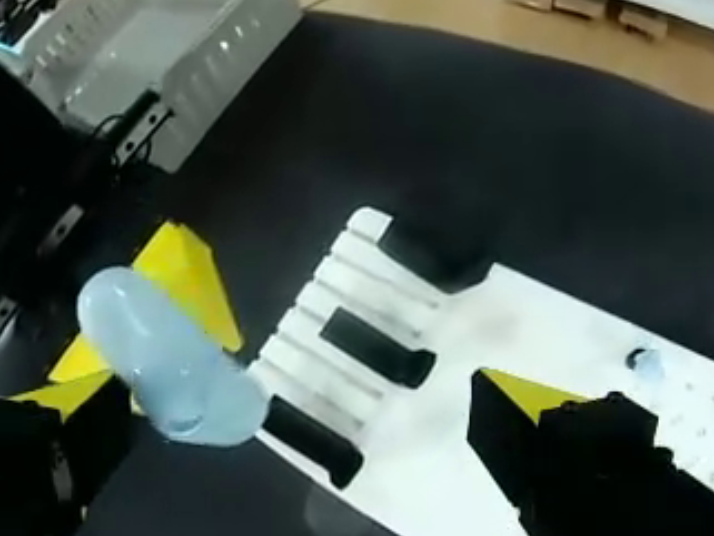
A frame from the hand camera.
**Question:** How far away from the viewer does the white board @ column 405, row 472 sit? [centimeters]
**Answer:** 23.3

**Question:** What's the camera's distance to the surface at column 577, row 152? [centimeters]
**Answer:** 29.0

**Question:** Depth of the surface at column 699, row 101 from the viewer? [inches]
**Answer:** 42.5

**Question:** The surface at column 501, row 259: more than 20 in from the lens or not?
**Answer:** No.

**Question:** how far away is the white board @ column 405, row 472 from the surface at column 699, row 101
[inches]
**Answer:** 56.9

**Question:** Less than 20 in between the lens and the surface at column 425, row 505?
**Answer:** Yes.

